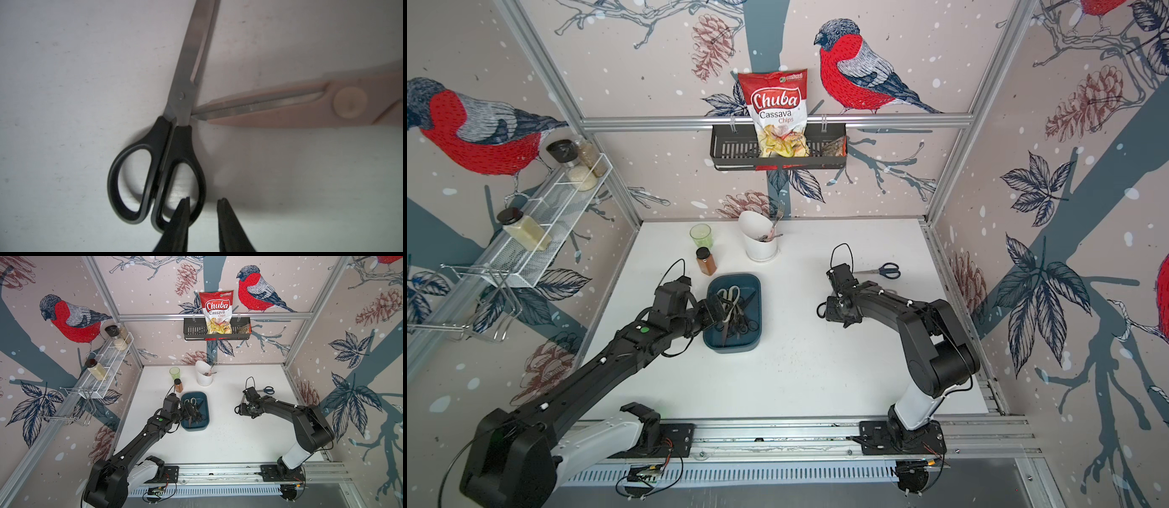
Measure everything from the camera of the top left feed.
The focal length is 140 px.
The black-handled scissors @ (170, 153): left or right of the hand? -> left
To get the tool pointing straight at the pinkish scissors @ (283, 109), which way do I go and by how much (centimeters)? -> 4.9 centimetres to the right, 5.8 centimetres up
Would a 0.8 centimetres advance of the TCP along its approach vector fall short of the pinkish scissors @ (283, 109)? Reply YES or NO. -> YES
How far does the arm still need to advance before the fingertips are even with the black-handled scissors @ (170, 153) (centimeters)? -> about 1.3 centimetres
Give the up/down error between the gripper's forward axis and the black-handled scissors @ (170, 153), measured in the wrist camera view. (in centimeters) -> 3.1 centimetres up
